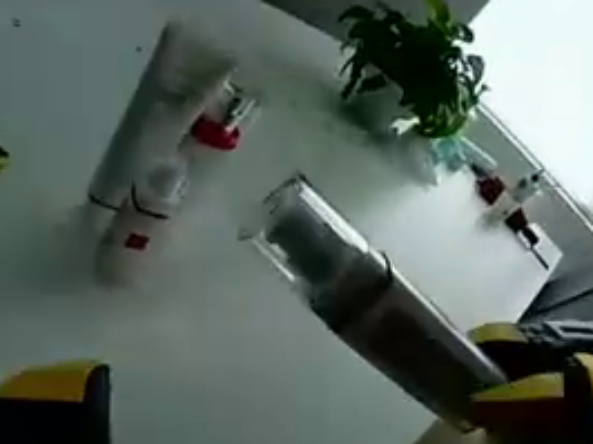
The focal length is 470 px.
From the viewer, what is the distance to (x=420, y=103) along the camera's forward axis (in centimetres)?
103.2

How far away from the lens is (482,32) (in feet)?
7.822

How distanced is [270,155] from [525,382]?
0.555 meters

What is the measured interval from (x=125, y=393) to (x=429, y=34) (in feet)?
3.301

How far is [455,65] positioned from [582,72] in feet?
5.157

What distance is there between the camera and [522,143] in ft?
7.529

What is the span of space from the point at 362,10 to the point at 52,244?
95.5 cm

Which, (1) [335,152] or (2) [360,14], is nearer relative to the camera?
(1) [335,152]

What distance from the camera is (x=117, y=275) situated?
0.354 m

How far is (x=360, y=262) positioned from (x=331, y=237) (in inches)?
0.45

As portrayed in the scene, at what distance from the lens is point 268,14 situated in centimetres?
130.2

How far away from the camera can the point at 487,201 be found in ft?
4.653

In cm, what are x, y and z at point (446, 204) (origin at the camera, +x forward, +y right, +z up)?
(108.4, 35.7, 3.8)

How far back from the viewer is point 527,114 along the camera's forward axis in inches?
89.68

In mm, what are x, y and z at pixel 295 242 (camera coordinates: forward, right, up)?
(134, 0, -6)

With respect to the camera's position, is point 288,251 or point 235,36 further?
point 235,36

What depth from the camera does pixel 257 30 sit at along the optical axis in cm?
109.7

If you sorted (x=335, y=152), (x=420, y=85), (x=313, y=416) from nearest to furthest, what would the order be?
(x=313, y=416) → (x=335, y=152) → (x=420, y=85)

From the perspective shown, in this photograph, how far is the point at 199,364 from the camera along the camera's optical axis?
35.0cm

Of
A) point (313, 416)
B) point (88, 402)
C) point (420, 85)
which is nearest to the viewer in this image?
point (88, 402)

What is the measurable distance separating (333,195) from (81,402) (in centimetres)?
63.5

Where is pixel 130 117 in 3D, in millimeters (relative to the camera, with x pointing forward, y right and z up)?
(308, -117, 69)
